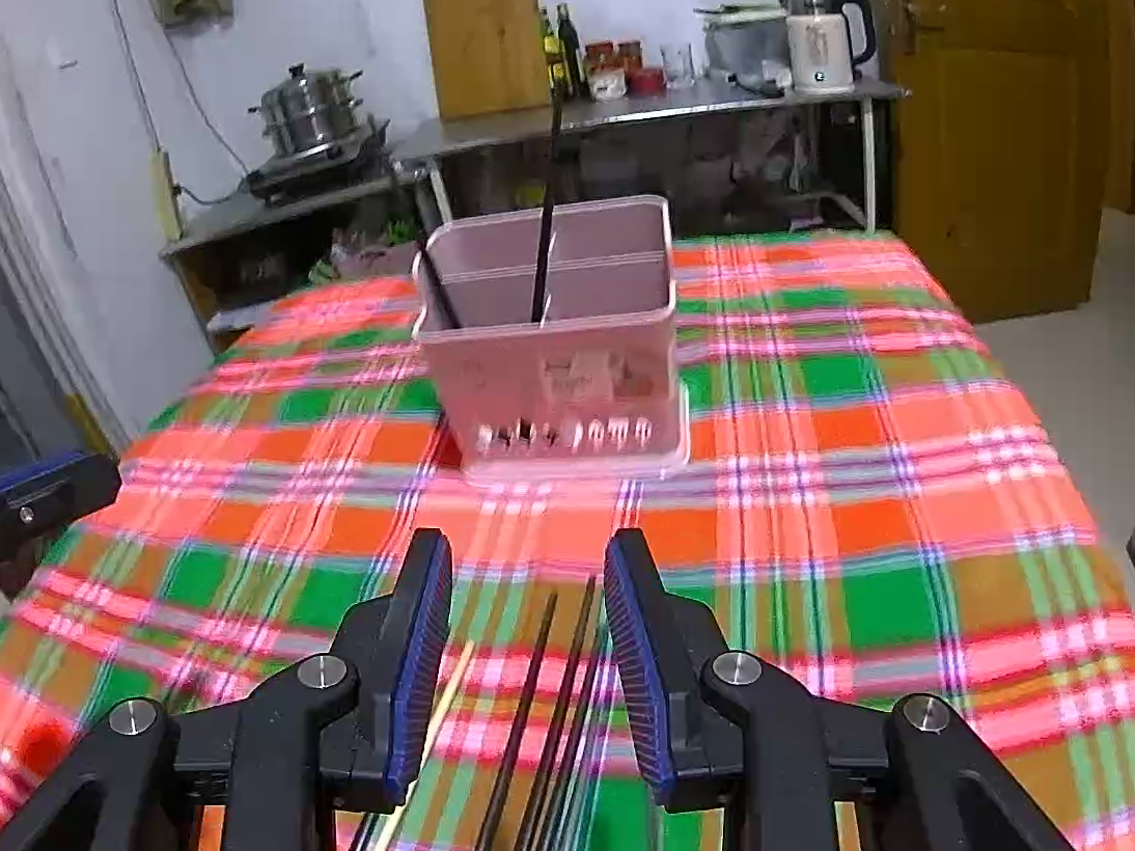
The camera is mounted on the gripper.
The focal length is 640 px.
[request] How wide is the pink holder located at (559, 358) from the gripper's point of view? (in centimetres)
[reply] My estimate is 14.4cm.
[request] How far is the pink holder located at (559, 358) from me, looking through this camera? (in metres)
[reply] Its depth is about 0.348m.
